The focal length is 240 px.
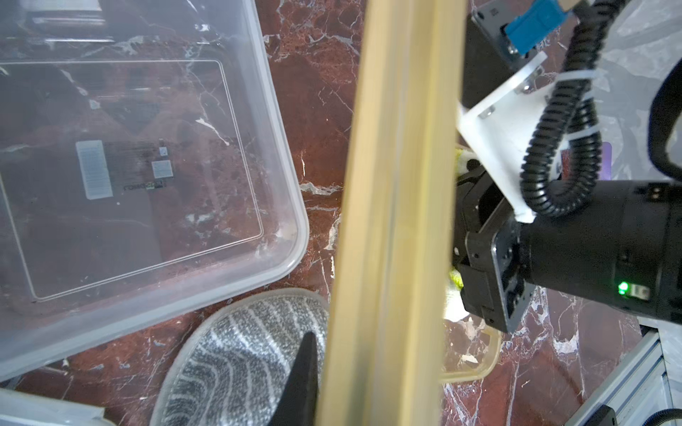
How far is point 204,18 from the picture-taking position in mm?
184

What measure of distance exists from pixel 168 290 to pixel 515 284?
0.712 ft

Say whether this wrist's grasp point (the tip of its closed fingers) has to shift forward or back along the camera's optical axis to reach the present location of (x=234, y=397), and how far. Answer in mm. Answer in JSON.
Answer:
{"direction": "forward", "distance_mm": 41}

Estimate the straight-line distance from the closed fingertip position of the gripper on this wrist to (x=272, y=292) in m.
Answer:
0.10

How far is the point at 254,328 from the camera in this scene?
151 mm

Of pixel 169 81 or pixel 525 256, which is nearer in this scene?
pixel 525 256

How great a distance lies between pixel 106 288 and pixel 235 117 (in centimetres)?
13.9

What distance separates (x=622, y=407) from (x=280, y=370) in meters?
0.56

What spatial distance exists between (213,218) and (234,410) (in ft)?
0.37

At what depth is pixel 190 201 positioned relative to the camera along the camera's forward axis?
17.3cm

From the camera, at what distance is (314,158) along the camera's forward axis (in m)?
0.21

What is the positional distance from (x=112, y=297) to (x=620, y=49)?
0.76 metres

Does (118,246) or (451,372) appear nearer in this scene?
(118,246)

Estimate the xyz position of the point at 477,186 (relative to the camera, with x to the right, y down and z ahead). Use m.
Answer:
(0.084, -0.014, 0.146)

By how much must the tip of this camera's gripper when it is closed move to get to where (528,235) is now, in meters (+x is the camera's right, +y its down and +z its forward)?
(0.097, -0.039, 0.027)

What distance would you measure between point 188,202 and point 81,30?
122 millimetres

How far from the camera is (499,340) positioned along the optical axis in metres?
0.28

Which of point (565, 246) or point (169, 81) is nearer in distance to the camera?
point (565, 246)

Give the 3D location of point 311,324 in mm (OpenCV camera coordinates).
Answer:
(-19, 74, 166)

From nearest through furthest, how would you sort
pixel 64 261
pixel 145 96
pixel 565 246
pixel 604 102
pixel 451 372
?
pixel 565 246 < pixel 64 261 < pixel 145 96 < pixel 451 372 < pixel 604 102

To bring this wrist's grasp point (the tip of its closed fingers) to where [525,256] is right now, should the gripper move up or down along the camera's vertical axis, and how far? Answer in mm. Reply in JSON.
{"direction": "up", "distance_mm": 28}

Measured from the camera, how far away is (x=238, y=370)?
152 mm

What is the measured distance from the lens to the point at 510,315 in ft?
0.42

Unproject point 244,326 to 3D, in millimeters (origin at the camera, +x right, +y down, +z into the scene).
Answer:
(-61, 69, 153)

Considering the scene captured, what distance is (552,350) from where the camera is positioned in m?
0.32

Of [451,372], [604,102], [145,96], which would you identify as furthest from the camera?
[604,102]

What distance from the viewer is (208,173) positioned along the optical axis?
17.9cm
